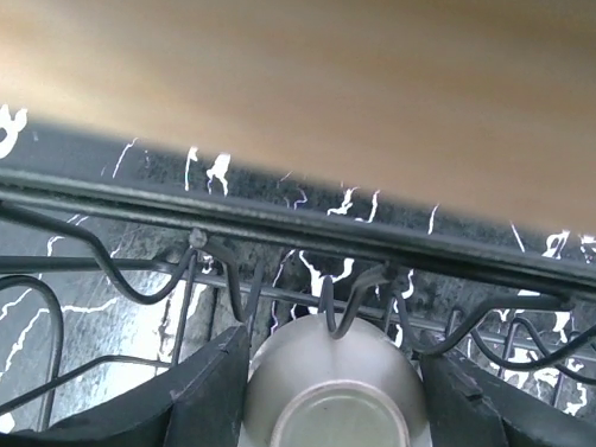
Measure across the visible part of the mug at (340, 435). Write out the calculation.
Real span: about 5.2 cm
Endpoints: (243, 424), (429, 445)
Apparent span = sqrt((429 - 243)^2 + (445 - 424)^2) = 187 px
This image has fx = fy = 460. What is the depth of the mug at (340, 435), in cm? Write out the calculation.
Distance = focal length * real span / apparent span = 460 * 5.2 / 187 = 12.8 cm
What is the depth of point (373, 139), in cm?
20.2
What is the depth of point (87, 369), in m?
0.20
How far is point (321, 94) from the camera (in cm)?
19.9
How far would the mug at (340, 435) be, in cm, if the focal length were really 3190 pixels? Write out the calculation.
Distance = focal length * real span / apparent span = 3190 * 5.2 / 187 = 88.7 cm
